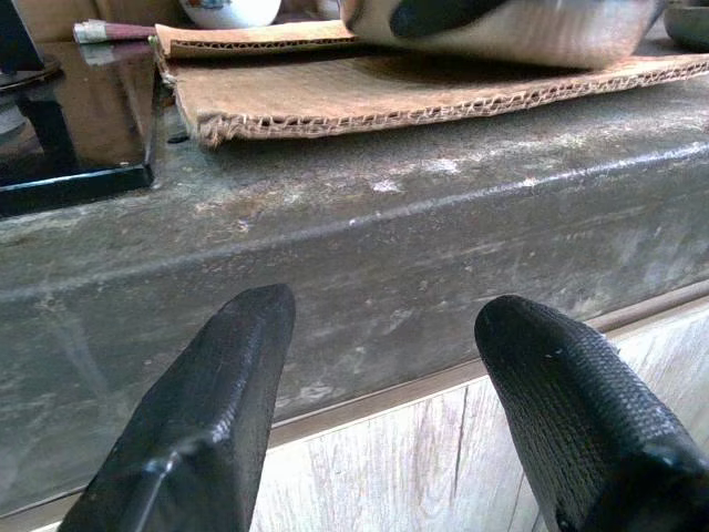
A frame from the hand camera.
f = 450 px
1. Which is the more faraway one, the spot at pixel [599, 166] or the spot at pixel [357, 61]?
the spot at pixel [357, 61]
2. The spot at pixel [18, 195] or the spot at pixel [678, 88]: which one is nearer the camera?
the spot at pixel [18, 195]
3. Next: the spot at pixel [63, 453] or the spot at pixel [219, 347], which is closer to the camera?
the spot at pixel [219, 347]
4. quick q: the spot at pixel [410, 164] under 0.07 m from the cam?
no
